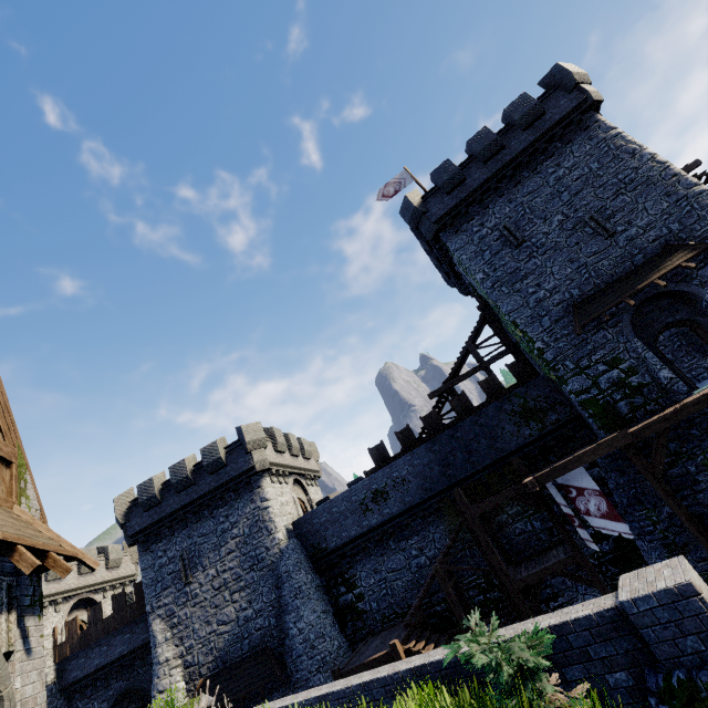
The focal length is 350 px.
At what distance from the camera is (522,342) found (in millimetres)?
19016

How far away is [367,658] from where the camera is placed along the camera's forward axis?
47.9 ft

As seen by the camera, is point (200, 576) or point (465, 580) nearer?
point (465, 580)

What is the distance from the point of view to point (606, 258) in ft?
55.5

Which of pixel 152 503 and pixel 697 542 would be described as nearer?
pixel 697 542

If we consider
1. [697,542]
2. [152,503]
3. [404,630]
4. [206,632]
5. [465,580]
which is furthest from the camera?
[152,503]

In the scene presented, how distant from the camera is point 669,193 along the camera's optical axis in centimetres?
1625

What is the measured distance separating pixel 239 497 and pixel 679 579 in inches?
867

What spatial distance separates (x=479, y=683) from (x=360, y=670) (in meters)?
10.9

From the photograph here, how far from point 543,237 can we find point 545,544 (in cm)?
1553

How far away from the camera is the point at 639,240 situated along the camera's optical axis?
53.8 ft

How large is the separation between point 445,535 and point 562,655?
48.1 ft

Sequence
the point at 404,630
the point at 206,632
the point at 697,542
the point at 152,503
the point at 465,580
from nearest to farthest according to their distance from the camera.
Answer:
the point at 697,542
the point at 404,630
the point at 465,580
the point at 206,632
the point at 152,503

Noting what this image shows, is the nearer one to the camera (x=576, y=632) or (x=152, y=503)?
(x=576, y=632)

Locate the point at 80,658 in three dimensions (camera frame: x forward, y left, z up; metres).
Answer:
(24.44, 18.90, -21.04)

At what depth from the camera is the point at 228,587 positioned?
2081 centimetres

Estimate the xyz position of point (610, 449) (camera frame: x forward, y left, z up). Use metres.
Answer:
(12.84, -9.29, -3.47)

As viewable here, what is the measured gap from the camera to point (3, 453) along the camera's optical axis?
7.71 meters

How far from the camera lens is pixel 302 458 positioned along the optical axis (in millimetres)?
29500

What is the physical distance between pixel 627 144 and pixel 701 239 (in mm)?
6059

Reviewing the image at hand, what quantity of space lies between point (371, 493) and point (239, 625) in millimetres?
10262

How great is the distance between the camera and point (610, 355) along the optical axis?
16000mm

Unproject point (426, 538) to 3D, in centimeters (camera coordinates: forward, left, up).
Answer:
(1969, -403, -1024)
